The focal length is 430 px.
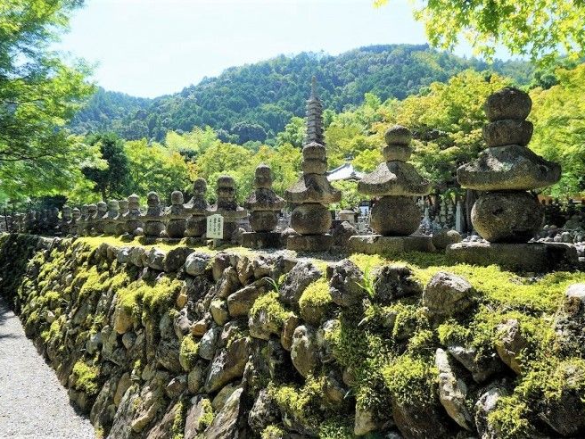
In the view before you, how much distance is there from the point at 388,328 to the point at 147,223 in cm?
767

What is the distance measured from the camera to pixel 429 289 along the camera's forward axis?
2660 millimetres

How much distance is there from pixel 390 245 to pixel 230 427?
220cm

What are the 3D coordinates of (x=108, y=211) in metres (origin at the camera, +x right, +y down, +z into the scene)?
(-5.76, -0.27, 13.59)

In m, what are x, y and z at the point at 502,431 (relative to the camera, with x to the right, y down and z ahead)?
(0.96, 0.97, 1.95)

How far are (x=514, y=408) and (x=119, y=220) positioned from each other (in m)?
11.5

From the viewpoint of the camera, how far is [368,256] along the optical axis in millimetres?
4250

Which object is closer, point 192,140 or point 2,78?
point 2,78

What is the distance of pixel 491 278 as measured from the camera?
2.81m

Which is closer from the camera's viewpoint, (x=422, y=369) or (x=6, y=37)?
(x=422, y=369)

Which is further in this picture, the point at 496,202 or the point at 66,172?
the point at 66,172

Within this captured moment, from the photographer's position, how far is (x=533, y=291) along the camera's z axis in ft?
7.78

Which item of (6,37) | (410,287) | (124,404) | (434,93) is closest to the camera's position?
(410,287)

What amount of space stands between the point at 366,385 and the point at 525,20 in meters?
7.11

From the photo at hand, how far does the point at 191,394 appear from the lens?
4570 mm

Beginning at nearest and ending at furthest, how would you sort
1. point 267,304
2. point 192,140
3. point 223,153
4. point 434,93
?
1. point 267,304
2. point 434,93
3. point 223,153
4. point 192,140

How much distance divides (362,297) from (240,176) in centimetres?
3443

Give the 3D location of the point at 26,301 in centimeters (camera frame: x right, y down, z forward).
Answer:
(-802, 246, 1313)

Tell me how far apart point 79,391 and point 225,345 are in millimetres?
4170

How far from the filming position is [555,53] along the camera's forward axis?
24.8 feet

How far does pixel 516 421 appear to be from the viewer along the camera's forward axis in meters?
1.93

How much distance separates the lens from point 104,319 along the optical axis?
7395 mm

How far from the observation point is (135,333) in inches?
250
